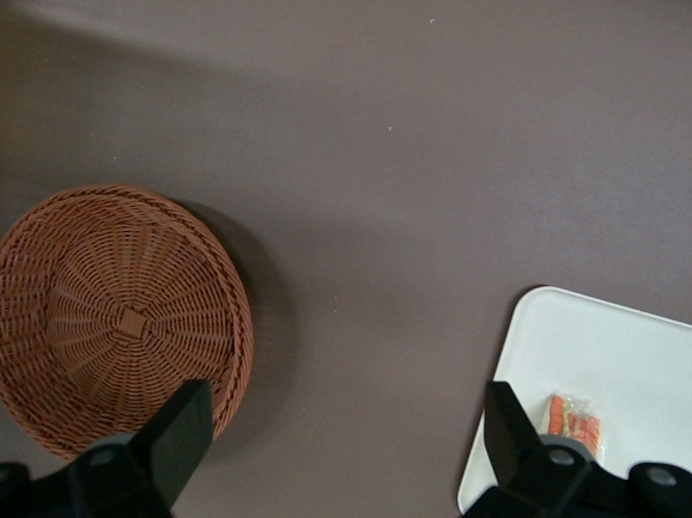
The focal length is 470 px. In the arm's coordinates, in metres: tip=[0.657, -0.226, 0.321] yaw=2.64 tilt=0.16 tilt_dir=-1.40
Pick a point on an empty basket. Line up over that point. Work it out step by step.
Empty basket: at (114, 316)
Spot straight below the gripper: (405, 276)
Error right in the picture ≈ -0.312 m
Error up in the picture ≈ -0.041 m
Picture right, in the arm's axes = (cos(yaw), sin(yaw)) = (cos(2.64), sin(2.64)) = (-0.877, 0.481)
Picture up, in the arm's axes = (-sin(yaw), cos(yaw)) = (-0.481, -0.877)
Move = error right × picture right + error up × picture up = -0.312 × (-0.877, 0.481) + (-0.041) × (-0.481, -0.877) = (0.293, -0.114) m
New position = tip + move = (0.657, -0.226) + (0.293, -0.114) = (0.950, -0.340) m
Distance to move = √(0.293² + (-0.114)²) = 0.314 m
Lined up before moving (within 0.02 m)? 0.314 ≥ 0.02, so no
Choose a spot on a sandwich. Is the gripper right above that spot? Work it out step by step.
Sandwich: at (572, 425)
Spot straight below the gripper: (405, 276)
Error right in the picture ≈ 0.162 m
Error up in the picture ≈ -0.143 m
Picture right, in the arm's axes = (cos(yaw), sin(yaw)) = (cos(2.64), sin(2.64)) = (-0.877, 0.481)
Picture up, in the arm's axes = (-sin(yaw), cos(yaw)) = (-0.481, -0.877)
Move = error right × picture right + error up × picture up = 0.162 × (-0.877, 0.481) + (-0.143) × (-0.481, -0.877) = (-0.073, 0.203) m
New position = tip + move = (0.657, -0.226) + (-0.073, 0.203) = (0.584, -0.023) m
Distance to move = √((-0.073)² + 0.203²) = 0.216 m
Lined up (within 0.02 m)? 0.216 ≥ 0.02, so no
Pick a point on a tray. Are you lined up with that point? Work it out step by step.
Tray: at (651, 375)
Spot straight below the gripper: (405, 276)
Error right in the picture ≈ 0.243 m
Error up in the picture ≈ -0.100 m
Picture right, in the arm's axes = (cos(yaw), sin(yaw)) = (cos(2.64), sin(2.64)) = (-0.877, 0.481)
Picture up, in the arm's axes = (-sin(yaw), cos(yaw)) = (-0.481, -0.877)
Move = error right × picture right + error up × picture up = 0.243 × (-0.877, 0.481) + (-0.100) × (-0.481, -0.877) = (-0.165, 0.205) m
New position = tip + move = (0.657, -0.226) + (-0.165, 0.205) = (0.492, -0.021) m
Distance to move = √((-0.165)² + 0.205²) = 0.263 m
Lined up (within 0.02 m)? 0.263 ≥ 0.02, so no
